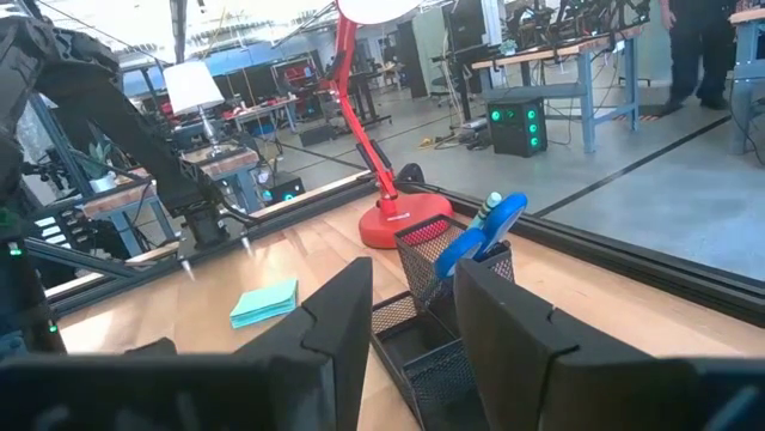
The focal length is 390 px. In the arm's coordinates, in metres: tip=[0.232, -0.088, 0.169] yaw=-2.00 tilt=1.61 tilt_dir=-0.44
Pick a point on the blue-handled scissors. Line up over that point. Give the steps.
Blue-handled scissors: at (489, 230)
Spot straight below the gripper: below the picture
Error right in the picture: about 0.045 m
Error up in the picture: about 0.127 m
Picture right, in the arm's axes = (cos(yaw), sin(yaw)) = (cos(-2.00), sin(-2.00)) = (-0.416, -0.909)
Picture up, in the arm's axes = (-sin(yaw), cos(yaw)) = (0.909, -0.416)
Move = error right * picture right + error up * picture up = 0.045 * (-0.416, -0.909) + 0.127 * (0.909, -0.416) = (0.097, -0.094) m
Goal = tip + move = (0.232, -0.088) + (0.097, -0.094) = (0.329, -0.182) m
Length of the move = sqrt(0.097^2 + (-0.094)^2) = 0.135 m
Lined up already (within 0.02 m)? 0.135 >= 0.02, so no
